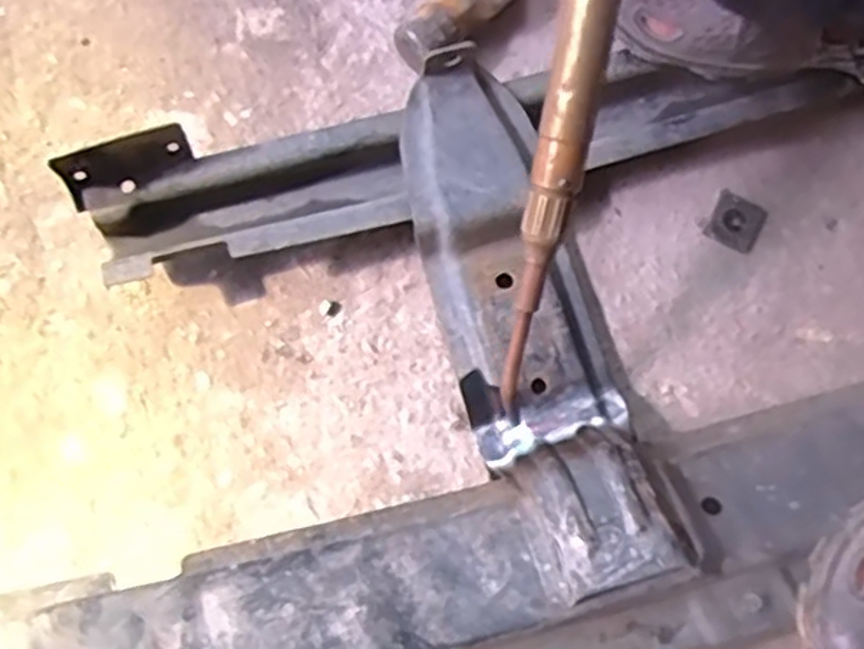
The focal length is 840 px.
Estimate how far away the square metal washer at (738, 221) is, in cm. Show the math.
Edge pixels: (713, 210), (759, 233)
Actual size ≈ 3.5 cm
Size in the image = √((759 - 713)² + (233 - 210)²) = 51 px
Depth = focal length × actual size / size in the image = 840 × 3.5 / 51 = 57.6 cm
